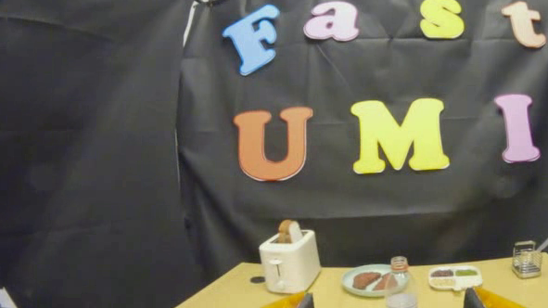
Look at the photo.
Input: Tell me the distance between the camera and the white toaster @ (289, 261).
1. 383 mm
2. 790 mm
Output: 2. 790 mm
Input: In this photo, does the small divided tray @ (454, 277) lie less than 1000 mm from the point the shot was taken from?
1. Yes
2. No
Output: 1. Yes
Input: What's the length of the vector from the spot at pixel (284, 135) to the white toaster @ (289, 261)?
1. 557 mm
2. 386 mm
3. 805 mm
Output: 1. 557 mm
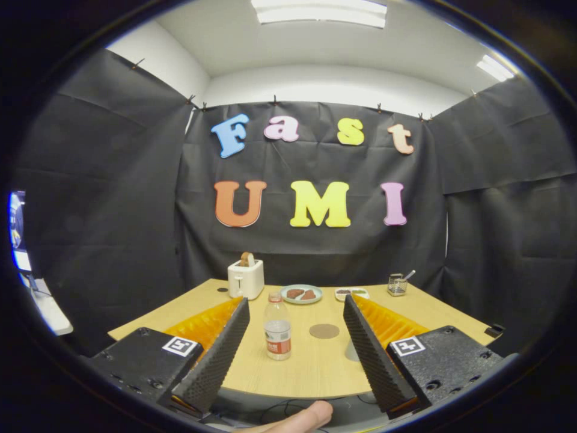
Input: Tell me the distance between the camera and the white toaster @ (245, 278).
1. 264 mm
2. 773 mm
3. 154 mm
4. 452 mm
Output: 2. 773 mm
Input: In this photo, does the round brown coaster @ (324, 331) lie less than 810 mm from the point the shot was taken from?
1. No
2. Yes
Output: 2. Yes
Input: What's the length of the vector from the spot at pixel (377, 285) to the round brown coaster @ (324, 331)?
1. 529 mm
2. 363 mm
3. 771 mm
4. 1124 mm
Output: 1. 529 mm
